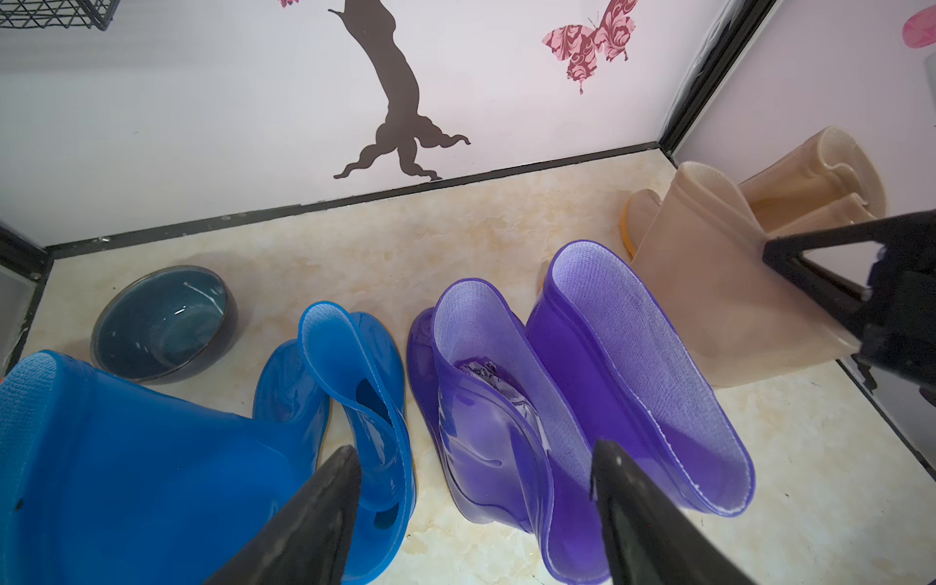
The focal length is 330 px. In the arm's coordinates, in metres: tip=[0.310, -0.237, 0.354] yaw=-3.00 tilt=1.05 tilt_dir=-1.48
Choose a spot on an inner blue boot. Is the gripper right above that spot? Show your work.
Inner blue boot: at (144, 482)
Spot straight below the gripper: (447, 499)
Offset right in the picture ≈ -0.179 m
Offset up in the picture ≈ 0.004 m
Picture right, in the arm's axes = (cos(yaw), sin(yaw)) = (cos(-3.00), sin(-3.00)) = (-0.990, -0.141)
Picture up, in the arm's axes = (-sin(yaw), cos(yaw)) = (0.141, -0.990)
Move = offset right * picture right + offset up * picture up = -0.179 * (-0.990, -0.141) + 0.004 * (0.141, -0.990) = (0.178, 0.021) m
Target = tip + move = (0.310, -0.237) + (0.178, 0.021) = (0.488, -0.216) m
Distance to move = sqrt(0.178^2 + 0.021^2) = 0.179 m
Lined up (within 0.02 m)? 0.179 >= 0.02, so no
